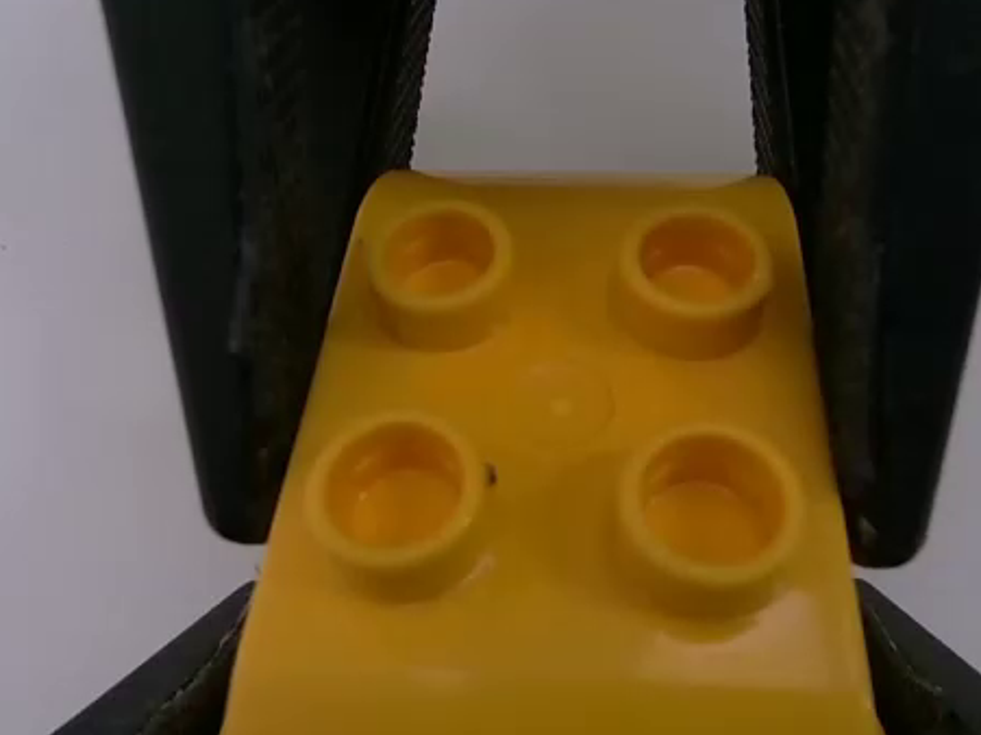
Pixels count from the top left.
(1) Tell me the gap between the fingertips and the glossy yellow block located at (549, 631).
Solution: 44 mm
